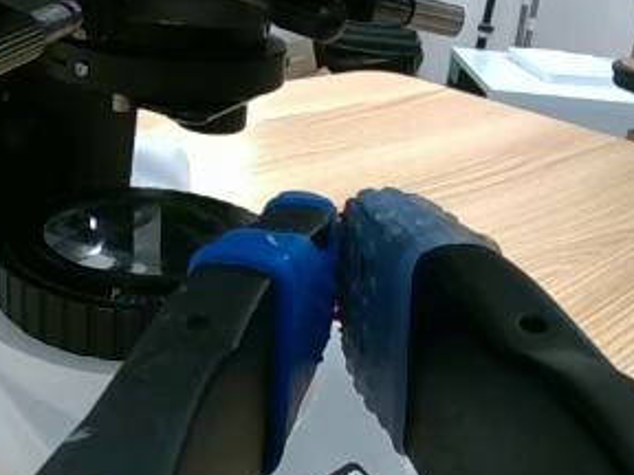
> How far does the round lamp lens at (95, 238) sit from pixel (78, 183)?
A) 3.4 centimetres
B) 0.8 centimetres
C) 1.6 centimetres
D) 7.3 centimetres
A)
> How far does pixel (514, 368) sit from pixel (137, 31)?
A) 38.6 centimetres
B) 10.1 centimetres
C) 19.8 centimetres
B)
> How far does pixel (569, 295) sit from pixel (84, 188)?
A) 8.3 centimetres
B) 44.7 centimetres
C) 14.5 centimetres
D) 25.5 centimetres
D)
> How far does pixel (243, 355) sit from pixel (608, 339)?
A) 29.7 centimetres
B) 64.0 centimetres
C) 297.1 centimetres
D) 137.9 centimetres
A)
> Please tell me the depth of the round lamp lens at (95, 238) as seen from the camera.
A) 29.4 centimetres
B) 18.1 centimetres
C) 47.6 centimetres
B)
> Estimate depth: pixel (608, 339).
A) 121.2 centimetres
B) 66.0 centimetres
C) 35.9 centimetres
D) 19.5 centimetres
C)
